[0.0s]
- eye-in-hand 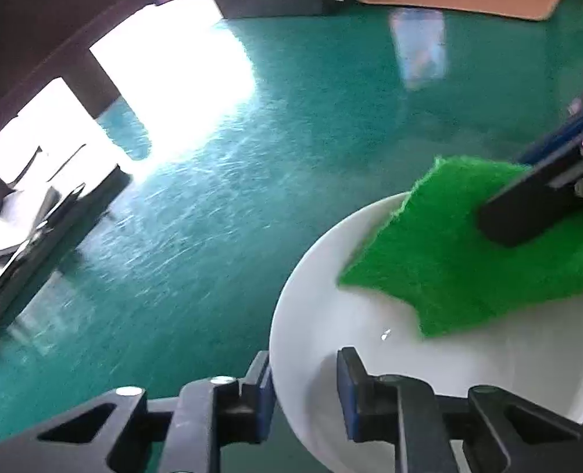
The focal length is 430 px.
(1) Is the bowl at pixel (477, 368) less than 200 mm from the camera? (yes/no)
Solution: Yes.
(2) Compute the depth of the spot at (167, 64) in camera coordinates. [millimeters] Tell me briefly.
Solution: 523 mm.
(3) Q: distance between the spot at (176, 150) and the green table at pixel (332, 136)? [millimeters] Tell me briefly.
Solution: Straight line: 146 mm.
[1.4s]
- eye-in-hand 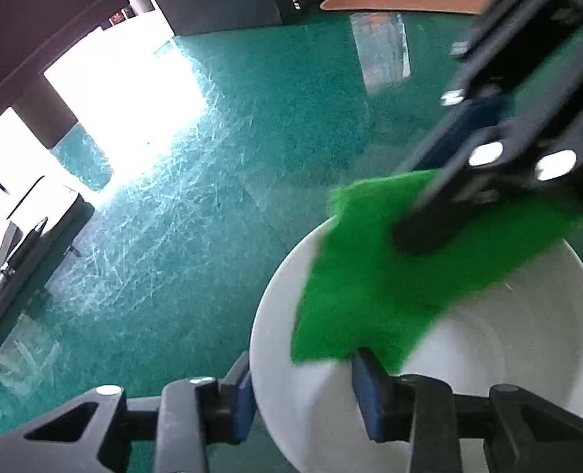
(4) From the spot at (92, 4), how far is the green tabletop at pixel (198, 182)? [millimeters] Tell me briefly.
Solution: Roughly 205 mm.
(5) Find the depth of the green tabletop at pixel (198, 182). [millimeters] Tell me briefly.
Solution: About 304 mm from the camera.
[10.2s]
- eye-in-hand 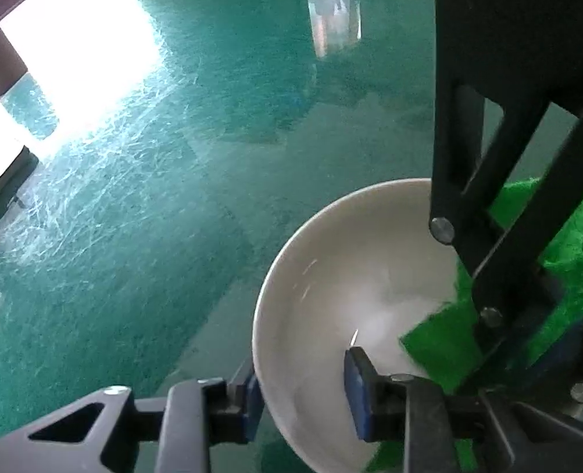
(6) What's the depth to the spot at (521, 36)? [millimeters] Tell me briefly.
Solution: Estimated at 66 mm.
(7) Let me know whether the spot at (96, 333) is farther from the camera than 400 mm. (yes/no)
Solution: No.
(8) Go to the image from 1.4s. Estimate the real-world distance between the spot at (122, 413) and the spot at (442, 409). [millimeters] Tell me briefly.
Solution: I get 72 mm.
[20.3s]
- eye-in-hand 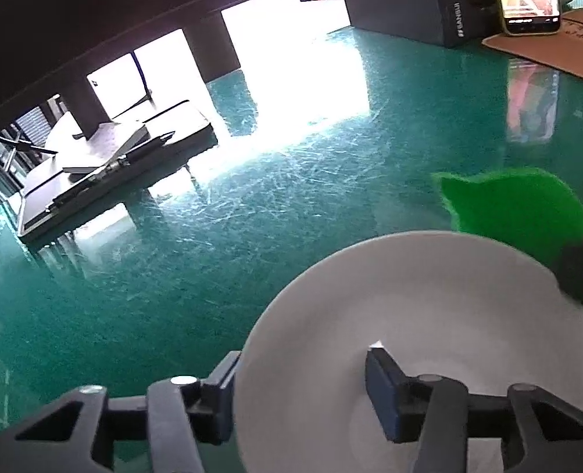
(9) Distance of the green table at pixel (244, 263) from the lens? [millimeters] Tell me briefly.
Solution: 260 mm from the camera.
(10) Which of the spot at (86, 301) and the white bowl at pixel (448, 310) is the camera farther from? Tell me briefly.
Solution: My answer is the spot at (86, 301).
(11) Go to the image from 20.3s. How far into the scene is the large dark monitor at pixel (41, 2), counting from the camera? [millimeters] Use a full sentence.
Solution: The large dark monitor at pixel (41, 2) sits about 301 mm away.
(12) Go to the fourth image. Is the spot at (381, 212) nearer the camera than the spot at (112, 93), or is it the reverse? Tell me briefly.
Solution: Pretty sure it's the spot at (381, 212).
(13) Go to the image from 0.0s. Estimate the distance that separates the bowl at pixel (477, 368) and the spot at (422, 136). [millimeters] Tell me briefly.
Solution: Roughly 164 mm in a straight line.
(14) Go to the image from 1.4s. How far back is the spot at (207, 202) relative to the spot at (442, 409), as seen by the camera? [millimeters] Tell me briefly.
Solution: About 204 mm further away.
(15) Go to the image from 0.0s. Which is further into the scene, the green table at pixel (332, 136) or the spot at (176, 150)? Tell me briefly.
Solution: The spot at (176, 150), it's more distant.
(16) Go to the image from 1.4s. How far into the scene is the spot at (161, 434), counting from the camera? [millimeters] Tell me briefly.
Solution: That's 76 mm.
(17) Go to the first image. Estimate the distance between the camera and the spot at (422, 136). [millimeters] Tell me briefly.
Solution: I'd say 267 mm.
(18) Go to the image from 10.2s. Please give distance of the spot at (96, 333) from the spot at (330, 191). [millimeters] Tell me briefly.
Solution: About 151 mm apart.
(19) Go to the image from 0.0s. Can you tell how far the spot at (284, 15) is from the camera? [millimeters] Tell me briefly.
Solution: About 477 mm from the camera.
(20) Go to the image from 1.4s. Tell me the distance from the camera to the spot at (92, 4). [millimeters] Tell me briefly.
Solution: 318 mm, roughly.
